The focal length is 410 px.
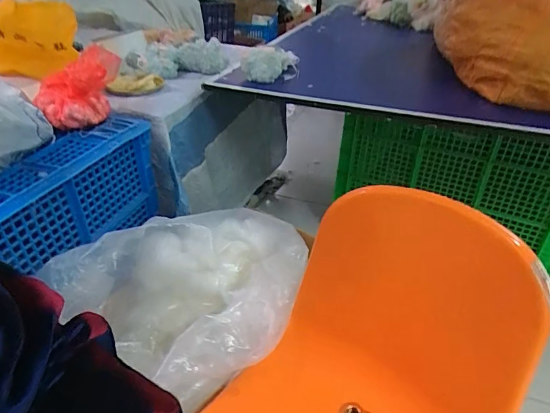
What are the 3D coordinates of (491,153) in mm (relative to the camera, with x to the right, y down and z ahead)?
(561, -137, 1059)

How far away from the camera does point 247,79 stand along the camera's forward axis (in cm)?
90.4

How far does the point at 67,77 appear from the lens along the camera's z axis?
0.720 m

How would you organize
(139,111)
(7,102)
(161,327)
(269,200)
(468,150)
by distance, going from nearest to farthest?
(7,102) → (161,327) → (139,111) → (468,150) → (269,200)

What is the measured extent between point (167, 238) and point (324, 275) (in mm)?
301

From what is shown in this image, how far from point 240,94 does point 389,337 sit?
0.587m

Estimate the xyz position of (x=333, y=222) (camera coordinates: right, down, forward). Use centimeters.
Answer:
(8.3, 2.2, 57.9)

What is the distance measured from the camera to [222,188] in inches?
46.45

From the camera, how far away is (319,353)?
2.006 ft

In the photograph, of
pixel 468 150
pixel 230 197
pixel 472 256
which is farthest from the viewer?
pixel 230 197

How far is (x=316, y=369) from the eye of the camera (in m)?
0.606

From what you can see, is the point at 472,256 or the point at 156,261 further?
the point at 156,261

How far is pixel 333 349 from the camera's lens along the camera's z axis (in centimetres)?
60.6

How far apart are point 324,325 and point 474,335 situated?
20.7cm

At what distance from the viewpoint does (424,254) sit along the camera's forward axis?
1.688ft

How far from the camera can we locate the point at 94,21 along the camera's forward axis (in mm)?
1261

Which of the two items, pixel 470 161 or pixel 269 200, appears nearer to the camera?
pixel 470 161

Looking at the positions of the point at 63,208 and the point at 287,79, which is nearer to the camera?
the point at 63,208

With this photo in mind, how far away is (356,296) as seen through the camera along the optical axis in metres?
0.594

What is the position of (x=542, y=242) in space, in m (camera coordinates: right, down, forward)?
(0.711, 0.097, 1.085)

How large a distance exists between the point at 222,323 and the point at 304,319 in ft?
0.407

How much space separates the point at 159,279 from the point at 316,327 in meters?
0.294

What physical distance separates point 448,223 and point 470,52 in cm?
72.3
